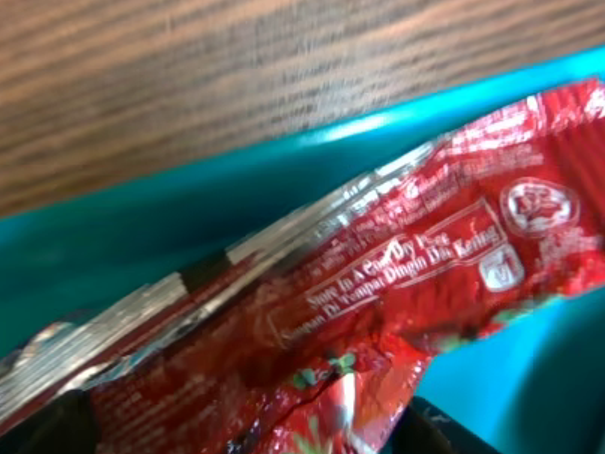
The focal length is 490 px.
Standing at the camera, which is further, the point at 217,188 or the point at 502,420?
the point at 502,420

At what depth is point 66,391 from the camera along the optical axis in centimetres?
8.4

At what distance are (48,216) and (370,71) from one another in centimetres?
6.9

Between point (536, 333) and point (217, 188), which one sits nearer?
point (217, 188)

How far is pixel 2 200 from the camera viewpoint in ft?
0.31

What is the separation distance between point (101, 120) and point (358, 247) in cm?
5.7

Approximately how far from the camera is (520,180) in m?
0.09

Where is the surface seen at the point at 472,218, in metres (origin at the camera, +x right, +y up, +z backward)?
(0.029, 0.001, -0.089)

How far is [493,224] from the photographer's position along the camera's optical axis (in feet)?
0.29

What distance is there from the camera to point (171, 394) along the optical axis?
0.287 ft

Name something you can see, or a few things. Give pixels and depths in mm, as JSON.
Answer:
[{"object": "red wrapper", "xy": [367, 310], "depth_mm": 87}]

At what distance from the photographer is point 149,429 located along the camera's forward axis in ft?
0.29

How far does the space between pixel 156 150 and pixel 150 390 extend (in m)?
0.05

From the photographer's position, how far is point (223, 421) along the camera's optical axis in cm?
8.5

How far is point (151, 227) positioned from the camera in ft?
0.29

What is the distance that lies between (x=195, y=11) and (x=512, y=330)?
0.300ft

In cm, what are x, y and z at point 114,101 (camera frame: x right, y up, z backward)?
(-3.8, 2.6, -9.6)
